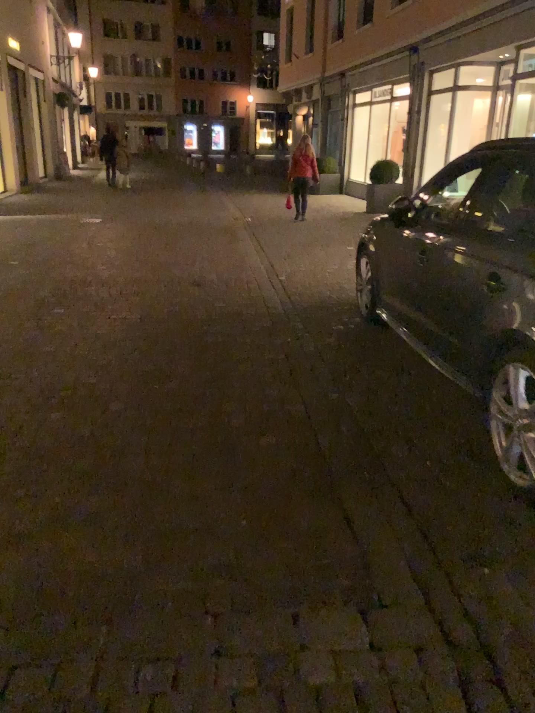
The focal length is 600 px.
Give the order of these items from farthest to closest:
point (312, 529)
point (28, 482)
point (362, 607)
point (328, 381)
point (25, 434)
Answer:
1. point (328, 381)
2. point (25, 434)
3. point (28, 482)
4. point (312, 529)
5. point (362, 607)

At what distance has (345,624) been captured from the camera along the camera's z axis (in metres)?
1.77

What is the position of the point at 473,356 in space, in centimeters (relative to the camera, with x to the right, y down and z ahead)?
(97, 4, 277)

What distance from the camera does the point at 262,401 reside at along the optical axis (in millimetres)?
3359

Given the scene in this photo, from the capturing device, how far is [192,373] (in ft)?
12.2

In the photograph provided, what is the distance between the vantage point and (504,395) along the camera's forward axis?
2557 millimetres

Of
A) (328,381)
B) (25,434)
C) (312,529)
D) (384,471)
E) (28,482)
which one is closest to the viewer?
(312,529)

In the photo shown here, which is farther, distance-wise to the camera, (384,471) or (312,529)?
(384,471)

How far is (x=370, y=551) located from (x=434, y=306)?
5.17ft

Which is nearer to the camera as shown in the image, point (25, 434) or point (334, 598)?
point (334, 598)

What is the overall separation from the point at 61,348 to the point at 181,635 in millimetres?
2831

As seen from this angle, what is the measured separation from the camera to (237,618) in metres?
1.77

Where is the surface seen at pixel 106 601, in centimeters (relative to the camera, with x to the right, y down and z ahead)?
(-49, 78, 182)

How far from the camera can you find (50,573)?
6.35 ft

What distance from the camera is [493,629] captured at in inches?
69.8

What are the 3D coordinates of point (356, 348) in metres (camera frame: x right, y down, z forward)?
(0.65, 0.00, 4.25)

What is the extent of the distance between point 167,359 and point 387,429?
63.5 inches

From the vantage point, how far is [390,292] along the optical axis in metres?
4.10

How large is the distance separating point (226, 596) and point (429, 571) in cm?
70

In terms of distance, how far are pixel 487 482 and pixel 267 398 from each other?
1.30 metres

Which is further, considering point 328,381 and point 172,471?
point 328,381

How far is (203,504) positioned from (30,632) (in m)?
0.80

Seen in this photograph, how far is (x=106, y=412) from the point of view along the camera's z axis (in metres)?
3.14
